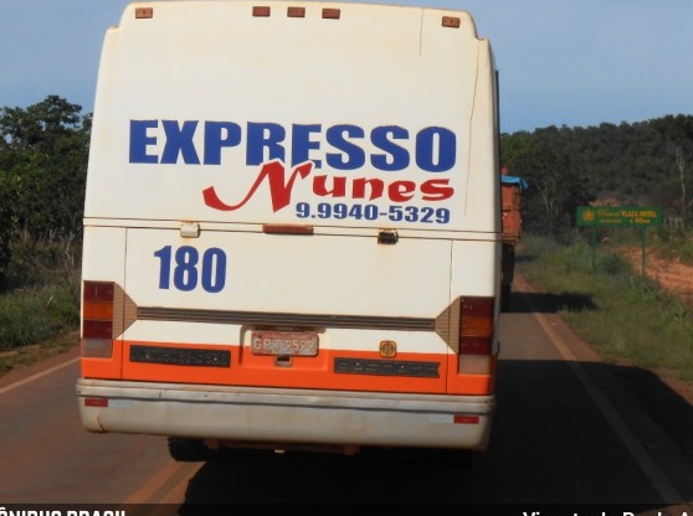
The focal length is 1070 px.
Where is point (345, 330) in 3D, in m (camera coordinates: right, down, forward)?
(0.00, 0.43, 6.43)

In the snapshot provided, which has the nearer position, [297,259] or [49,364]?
[297,259]

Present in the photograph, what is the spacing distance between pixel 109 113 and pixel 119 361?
1513mm

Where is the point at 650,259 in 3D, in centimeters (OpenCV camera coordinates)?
(1281, 8, 4544)

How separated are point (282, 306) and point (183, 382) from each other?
75 centimetres

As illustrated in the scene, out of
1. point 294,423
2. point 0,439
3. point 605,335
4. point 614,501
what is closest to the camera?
point 294,423

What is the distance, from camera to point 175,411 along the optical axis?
6401mm

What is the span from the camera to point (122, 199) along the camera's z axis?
6515mm

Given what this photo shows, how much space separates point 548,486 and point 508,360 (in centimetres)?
718

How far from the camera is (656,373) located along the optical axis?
14.2m

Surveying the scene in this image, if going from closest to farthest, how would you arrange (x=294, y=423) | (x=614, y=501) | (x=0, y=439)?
(x=294, y=423)
(x=614, y=501)
(x=0, y=439)

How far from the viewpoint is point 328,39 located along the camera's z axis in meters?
6.57

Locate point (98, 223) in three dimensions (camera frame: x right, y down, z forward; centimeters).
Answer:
(-151, -21, 652)

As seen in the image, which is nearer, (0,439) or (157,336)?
(157,336)

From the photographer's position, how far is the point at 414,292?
21.0 ft

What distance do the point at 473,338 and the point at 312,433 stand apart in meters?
1.11

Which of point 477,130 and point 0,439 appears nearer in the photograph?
point 477,130

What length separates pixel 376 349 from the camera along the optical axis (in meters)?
6.41

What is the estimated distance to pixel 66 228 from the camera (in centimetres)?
2751

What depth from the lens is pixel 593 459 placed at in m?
9.02

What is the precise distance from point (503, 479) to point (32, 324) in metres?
9.92

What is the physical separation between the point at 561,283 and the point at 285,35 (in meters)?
24.8

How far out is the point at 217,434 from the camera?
21.0 feet
